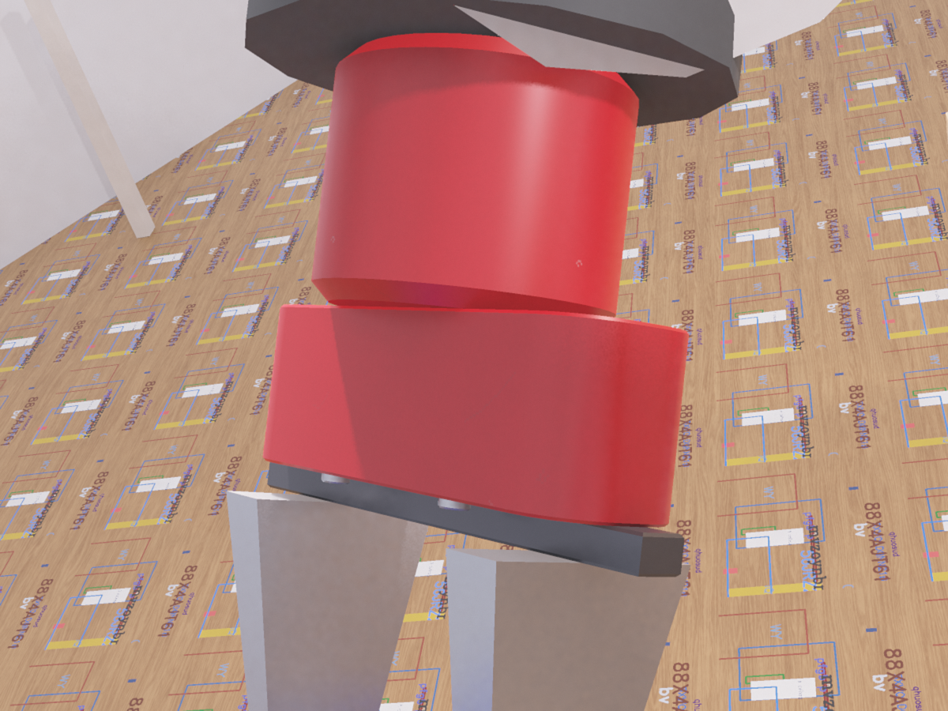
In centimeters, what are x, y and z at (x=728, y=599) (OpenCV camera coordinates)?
(35.6, 34.0, 187.7)

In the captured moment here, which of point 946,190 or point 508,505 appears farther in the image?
point 946,190

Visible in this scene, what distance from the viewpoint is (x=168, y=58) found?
3534 millimetres

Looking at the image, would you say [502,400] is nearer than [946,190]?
Yes

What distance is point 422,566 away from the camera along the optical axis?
2.091 meters

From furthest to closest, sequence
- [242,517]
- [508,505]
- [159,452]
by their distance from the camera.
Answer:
[159,452] > [242,517] > [508,505]

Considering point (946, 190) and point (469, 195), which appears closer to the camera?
point (469, 195)

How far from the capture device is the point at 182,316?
9.583ft

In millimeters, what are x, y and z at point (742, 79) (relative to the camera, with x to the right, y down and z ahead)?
(626, -642, 3127)

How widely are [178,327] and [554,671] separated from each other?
277.3cm

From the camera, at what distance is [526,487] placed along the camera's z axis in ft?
0.613

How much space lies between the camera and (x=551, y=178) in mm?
203

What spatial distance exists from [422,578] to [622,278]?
805 millimetres

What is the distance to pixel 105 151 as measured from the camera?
10.304 feet

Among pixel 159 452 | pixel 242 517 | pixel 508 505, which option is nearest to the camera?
pixel 508 505

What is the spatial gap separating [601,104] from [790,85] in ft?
9.754

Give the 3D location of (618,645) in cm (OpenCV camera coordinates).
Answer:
(2.1, 4.3, 19.8)

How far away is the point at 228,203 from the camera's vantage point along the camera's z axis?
10.866 feet

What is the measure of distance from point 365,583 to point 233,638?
6.230 ft

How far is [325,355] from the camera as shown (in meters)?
0.231

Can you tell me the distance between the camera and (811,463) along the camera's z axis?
6.726ft

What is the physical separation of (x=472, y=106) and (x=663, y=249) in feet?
8.104

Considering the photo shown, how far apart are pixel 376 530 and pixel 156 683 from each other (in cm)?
190.5
